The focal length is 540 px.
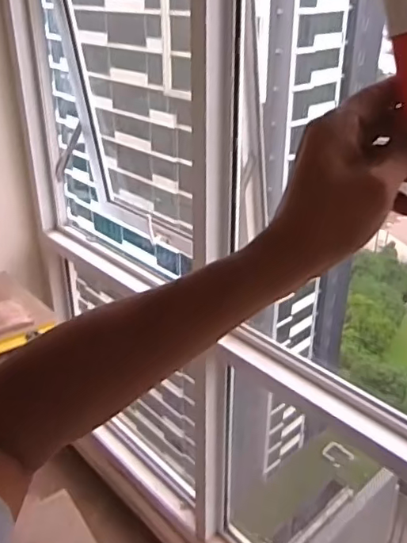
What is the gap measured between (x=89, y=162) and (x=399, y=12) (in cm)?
155.3

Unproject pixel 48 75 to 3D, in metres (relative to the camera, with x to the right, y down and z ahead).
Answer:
(-0.470, -0.594, 1.598)

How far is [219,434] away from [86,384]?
1.180m

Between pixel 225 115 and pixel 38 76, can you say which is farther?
pixel 38 76

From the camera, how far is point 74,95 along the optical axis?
167.4 centimetres

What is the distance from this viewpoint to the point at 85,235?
6.104 feet

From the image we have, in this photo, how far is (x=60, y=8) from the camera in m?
1.490

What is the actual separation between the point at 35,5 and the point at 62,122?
0.346 metres

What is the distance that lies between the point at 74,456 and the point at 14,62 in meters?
1.487

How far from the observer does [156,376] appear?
38.8 centimetres

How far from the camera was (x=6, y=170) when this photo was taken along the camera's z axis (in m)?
1.893

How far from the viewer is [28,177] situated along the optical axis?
1.753m

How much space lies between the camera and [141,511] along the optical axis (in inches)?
77.65

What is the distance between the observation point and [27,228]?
190.3 centimetres

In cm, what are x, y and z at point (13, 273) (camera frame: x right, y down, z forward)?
(-66.4, 0.4, 187.4)

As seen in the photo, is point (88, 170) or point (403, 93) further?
point (88, 170)

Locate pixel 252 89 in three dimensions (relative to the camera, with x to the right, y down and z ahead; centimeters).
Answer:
(10.9, -40.8, 118.8)

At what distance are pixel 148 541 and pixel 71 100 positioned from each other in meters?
1.619

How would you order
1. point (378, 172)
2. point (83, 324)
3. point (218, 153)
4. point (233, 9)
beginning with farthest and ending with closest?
point (218, 153), point (233, 9), point (83, 324), point (378, 172)

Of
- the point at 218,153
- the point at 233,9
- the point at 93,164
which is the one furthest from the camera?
the point at 93,164

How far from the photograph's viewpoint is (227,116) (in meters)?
1.066

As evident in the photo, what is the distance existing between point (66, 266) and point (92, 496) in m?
0.943

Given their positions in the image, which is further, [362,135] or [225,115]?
[225,115]
